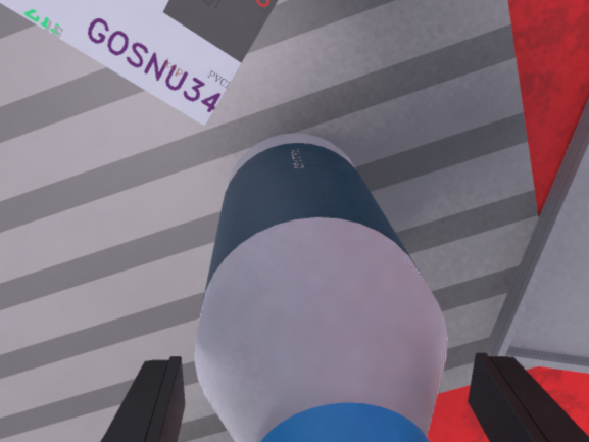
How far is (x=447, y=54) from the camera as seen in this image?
176mm

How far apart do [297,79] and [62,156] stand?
0.302ft

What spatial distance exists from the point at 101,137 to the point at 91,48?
0.031 meters

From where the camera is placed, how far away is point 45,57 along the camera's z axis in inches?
6.55

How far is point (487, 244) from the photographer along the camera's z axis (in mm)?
206

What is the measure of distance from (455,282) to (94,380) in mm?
166

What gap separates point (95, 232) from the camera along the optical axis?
19.3 cm

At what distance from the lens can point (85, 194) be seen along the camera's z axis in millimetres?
187

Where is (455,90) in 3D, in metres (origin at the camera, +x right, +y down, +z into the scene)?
(0.058, -0.047, 0.181)

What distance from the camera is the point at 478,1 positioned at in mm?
169

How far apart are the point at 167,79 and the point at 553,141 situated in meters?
0.146

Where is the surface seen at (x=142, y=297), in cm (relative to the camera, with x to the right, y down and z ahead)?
(-6.5, 3.2, 20.6)

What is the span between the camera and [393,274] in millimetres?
95

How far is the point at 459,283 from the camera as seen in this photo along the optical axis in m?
0.213

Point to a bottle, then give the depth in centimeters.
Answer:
[316,315], 8.6 centimeters
